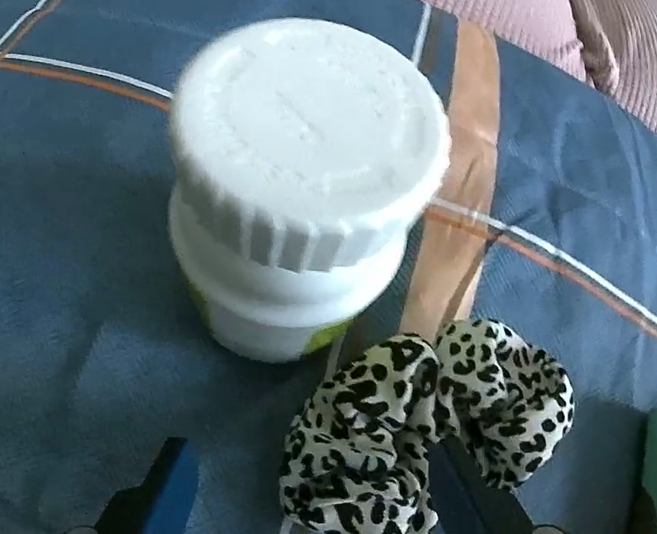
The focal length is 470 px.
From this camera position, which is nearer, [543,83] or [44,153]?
[44,153]

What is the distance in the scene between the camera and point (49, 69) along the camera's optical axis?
0.17 m

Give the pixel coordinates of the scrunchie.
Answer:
(419,437)

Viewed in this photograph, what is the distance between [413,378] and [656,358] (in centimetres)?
14.4

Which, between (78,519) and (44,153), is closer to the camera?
(78,519)

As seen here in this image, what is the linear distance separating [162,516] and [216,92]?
0.08 m

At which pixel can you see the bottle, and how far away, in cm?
(304,200), 7.1 cm

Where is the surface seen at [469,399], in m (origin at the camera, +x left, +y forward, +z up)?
(-0.040, 0.126, -0.037)

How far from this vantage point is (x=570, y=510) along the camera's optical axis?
0.487 ft

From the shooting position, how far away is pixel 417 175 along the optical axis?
3.01 inches

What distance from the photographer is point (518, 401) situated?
125mm

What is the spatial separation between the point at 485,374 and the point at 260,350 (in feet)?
0.21

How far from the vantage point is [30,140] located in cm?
15.7

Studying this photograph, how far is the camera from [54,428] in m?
0.13

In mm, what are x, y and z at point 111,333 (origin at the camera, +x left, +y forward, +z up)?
(72, 142, -21)

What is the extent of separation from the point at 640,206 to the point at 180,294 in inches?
9.27

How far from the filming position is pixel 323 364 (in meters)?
0.15

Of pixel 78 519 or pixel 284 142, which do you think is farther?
pixel 78 519

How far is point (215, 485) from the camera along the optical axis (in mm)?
132
